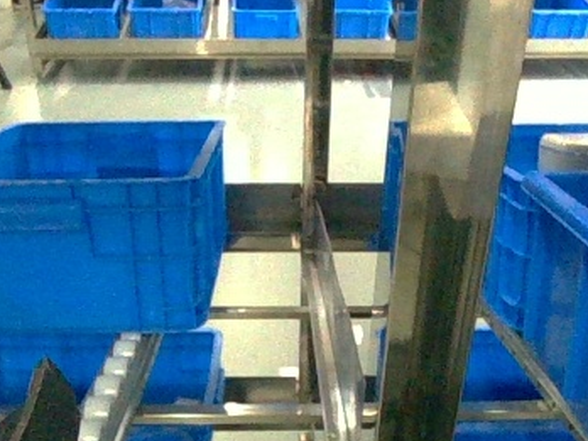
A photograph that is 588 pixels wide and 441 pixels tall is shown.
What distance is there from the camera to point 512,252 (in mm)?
696

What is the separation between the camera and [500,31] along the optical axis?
0.761 feet

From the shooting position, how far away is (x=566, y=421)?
569 mm

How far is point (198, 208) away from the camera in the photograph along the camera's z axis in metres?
0.706

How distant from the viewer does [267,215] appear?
1.087 m

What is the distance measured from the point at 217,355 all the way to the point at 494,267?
485mm

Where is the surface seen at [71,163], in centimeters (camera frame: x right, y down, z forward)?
(-33.5, -8.6, 104.2)

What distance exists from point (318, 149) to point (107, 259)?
443 millimetres

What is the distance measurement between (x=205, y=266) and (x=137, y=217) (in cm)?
11.0

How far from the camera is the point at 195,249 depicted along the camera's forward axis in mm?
697

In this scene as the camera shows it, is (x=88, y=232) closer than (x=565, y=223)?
No

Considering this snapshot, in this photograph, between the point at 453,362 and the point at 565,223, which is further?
the point at 565,223

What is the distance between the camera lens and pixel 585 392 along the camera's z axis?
20.90 inches

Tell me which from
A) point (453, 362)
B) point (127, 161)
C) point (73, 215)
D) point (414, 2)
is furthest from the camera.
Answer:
point (127, 161)

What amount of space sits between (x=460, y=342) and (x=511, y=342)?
1.455ft

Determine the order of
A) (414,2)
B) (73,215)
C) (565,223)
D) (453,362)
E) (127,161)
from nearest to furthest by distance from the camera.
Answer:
(414,2), (453,362), (565,223), (73,215), (127,161)

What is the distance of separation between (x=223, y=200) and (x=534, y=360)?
0.509 m

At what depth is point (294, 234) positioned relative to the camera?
1085 millimetres

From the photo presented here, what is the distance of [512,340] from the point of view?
69.3 centimetres

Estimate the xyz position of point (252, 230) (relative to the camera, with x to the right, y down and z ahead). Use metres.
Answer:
(-0.066, 0.017, 1.086)

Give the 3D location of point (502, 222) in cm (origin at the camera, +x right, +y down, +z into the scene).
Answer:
(21.9, 0.2, 71.8)

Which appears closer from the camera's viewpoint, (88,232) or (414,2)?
(414,2)

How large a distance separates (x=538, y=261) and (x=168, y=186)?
35.6 cm
